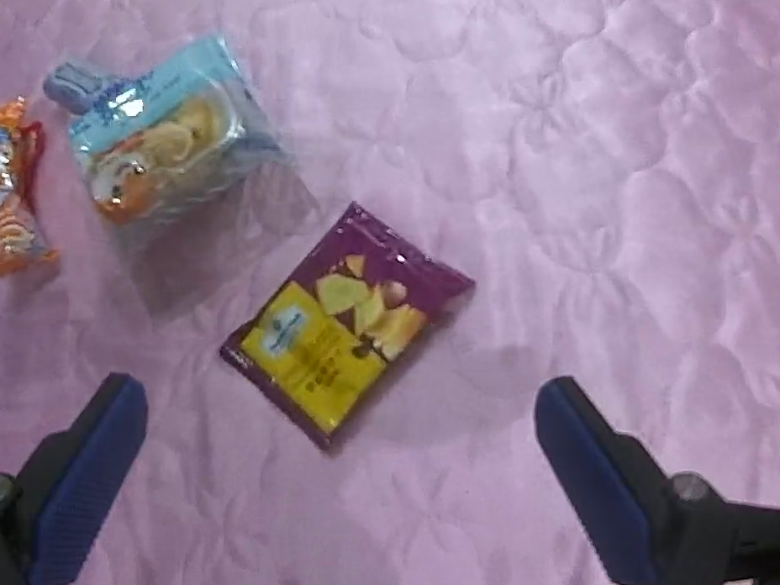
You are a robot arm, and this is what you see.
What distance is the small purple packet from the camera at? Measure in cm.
17.6 centimetres
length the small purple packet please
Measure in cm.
7.4 centimetres
